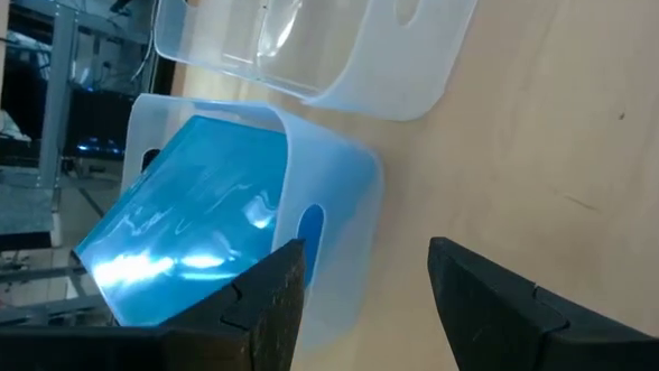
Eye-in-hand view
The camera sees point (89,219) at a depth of 322.1cm.
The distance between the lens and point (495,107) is 17.8cm.
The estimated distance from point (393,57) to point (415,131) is 5.5cm.
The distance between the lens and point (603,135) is 14.8cm.
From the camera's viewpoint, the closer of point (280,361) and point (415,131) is point (280,361).
